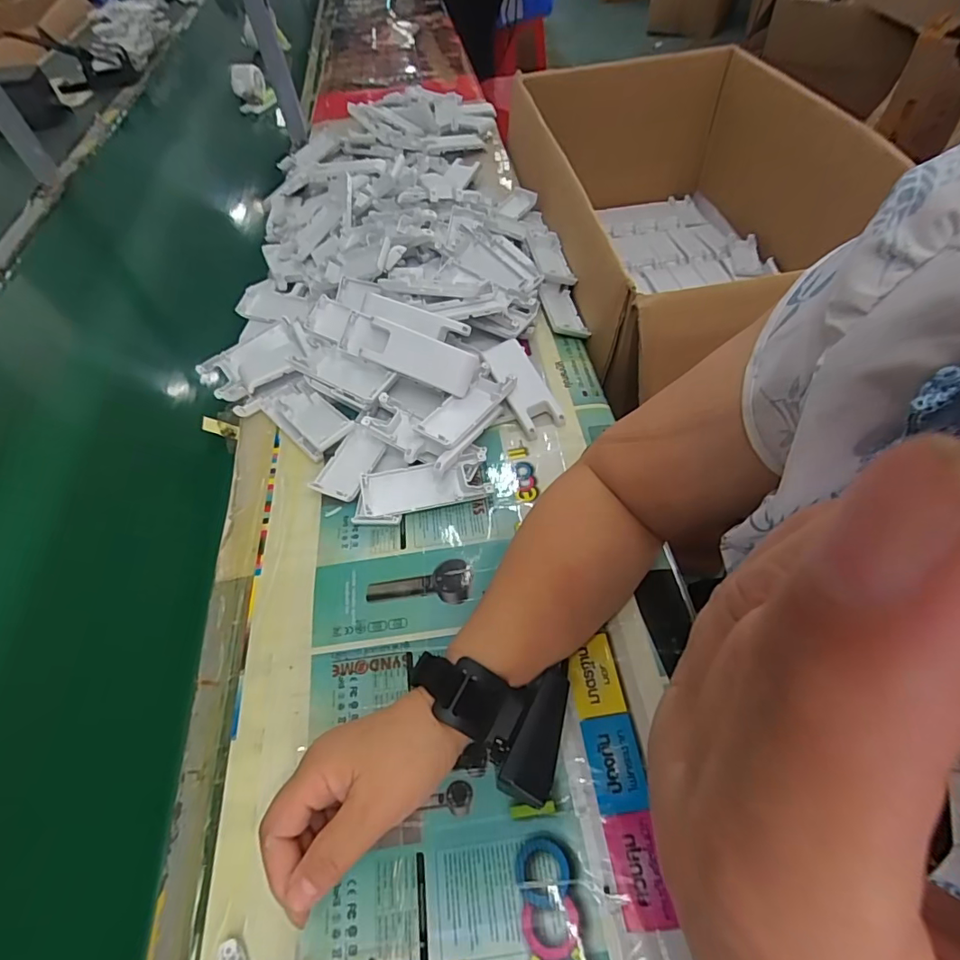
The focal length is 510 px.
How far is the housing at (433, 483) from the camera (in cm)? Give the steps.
Opposite edges: (360, 514), (489, 483)
Real size ≈ 11.1 cm
Apparent size = √((489 - 360)² + (514 - 483)²) = 133 px
Depth = focal length · real size / apparent size = 510 · 11.1 / 133 = 42.6 cm
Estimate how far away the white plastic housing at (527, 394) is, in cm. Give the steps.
Opposite edges: (508, 340), (556, 425)
Real size ≈ 9.0 cm
Apparent size = √((556 - 508)² + (425 - 340)²) = 98 px
Depth = focal length · real size / apparent size = 510 · 9.0 / 98 = 46.8 cm
